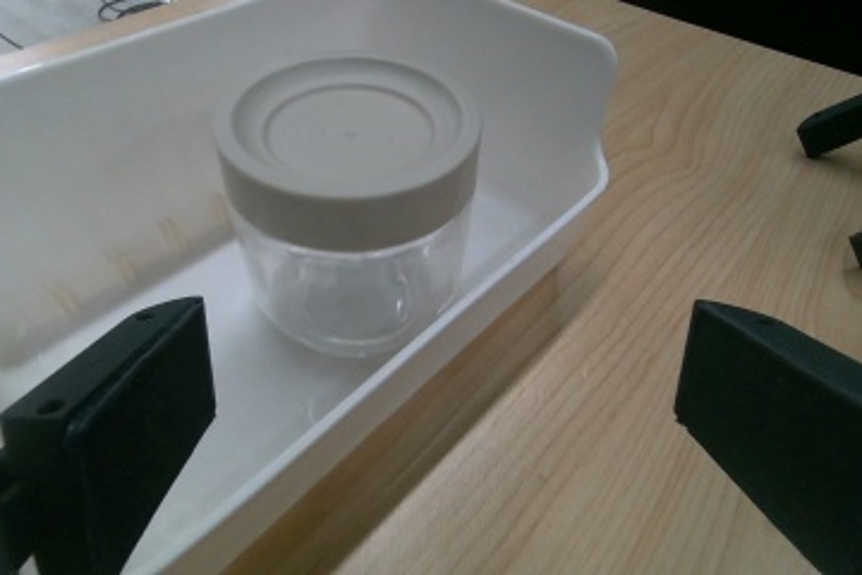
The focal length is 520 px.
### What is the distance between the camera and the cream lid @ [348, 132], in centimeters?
15.8cm

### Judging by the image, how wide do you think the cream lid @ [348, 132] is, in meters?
0.069m

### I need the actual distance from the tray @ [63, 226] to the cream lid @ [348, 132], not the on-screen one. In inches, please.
4.7in

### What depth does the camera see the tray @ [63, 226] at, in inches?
7.6in

